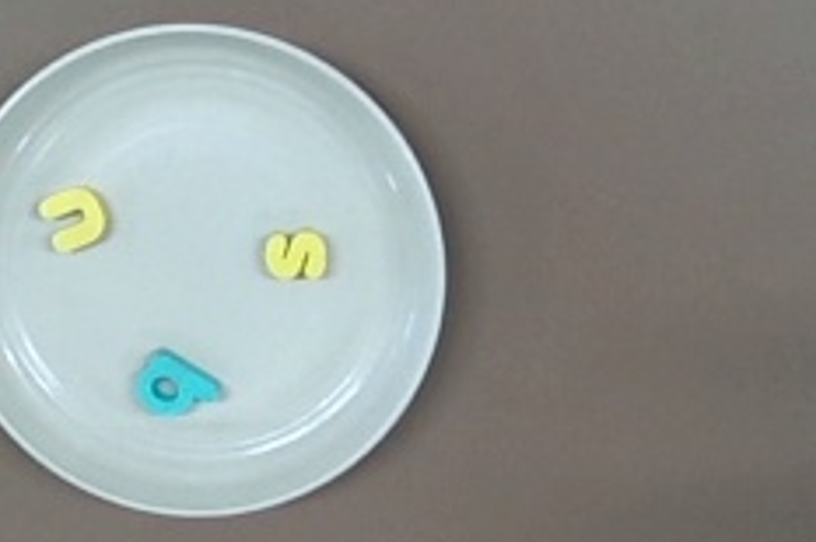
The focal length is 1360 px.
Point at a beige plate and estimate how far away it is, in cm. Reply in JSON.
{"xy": [257, 445], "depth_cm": 56.4}
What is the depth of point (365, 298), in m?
0.553
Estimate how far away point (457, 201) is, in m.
0.551
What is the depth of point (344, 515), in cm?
57.8
